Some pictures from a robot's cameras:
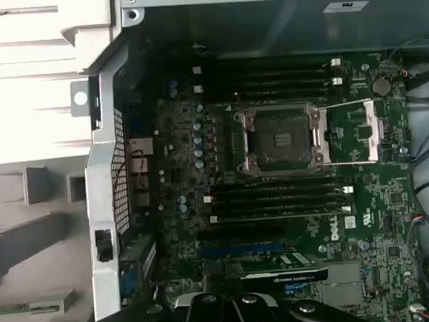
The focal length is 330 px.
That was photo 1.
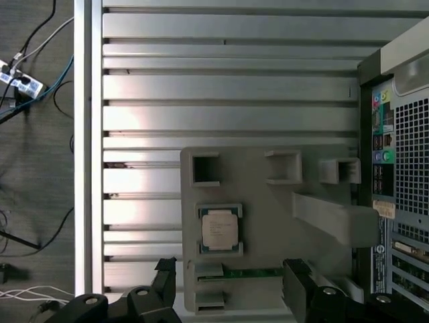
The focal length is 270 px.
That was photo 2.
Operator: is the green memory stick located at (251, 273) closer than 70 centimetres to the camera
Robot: yes
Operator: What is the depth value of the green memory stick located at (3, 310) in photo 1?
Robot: 35.1 centimetres
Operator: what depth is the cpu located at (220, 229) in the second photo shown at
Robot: 32.2 centimetres
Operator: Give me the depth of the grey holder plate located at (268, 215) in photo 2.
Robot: 33.9 centimetres
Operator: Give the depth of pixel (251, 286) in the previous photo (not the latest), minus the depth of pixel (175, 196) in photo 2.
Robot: -5.3 centimetres
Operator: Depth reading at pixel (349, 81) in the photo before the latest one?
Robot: 37.1 centimetres
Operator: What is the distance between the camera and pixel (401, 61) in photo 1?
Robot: 37.4 centimetres
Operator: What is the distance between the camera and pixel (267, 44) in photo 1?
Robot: 33.3 centimetres
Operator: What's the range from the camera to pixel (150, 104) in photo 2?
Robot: 34.2 centimetres
